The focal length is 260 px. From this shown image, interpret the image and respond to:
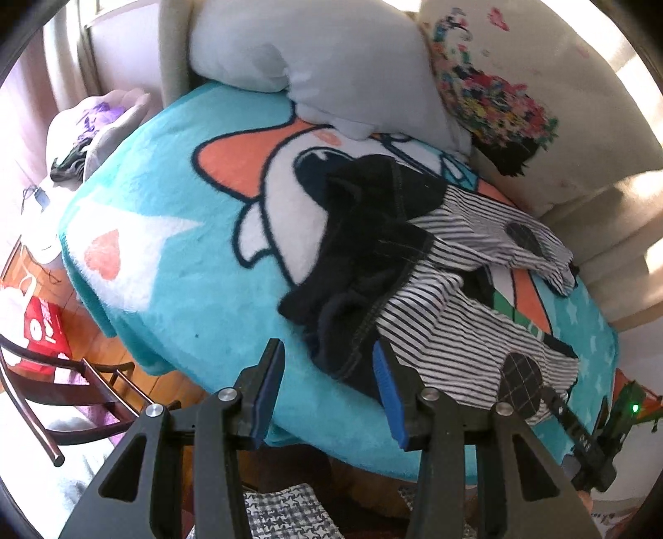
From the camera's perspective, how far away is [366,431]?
17.9cm

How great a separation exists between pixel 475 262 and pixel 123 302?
346 millimetres

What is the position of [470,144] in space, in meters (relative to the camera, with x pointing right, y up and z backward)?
(0.205, 0.195, -0.293)

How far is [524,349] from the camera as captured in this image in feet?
0.770

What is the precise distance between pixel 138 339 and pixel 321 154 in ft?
0.958

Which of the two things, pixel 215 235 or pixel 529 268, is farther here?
pixel 529 268

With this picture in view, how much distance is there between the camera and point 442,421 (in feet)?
0.201

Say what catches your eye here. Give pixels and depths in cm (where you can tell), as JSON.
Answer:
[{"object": "dark chair", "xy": [62, 390]}, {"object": "white plush pillow", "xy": [315, 62], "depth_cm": 21.1}, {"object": "floral pillow", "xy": [497, 83]}, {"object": "red box", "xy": [46, 328]}, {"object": "turquoise cartoon blanket", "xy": [174, 290], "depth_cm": 18.1}]

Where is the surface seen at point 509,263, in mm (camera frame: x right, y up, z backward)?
(231, 19, -270)

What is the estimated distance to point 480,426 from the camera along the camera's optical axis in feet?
0.204

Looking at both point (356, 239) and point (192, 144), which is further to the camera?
point (192, 144)

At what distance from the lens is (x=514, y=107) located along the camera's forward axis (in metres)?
0.178

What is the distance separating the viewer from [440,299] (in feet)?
0.660

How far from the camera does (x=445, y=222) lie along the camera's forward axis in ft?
0.750

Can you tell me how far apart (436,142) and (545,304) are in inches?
11.44

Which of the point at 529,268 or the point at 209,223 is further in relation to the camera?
the point at 529,268

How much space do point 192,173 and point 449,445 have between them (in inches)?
11.07

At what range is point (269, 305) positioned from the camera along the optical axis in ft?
0.641
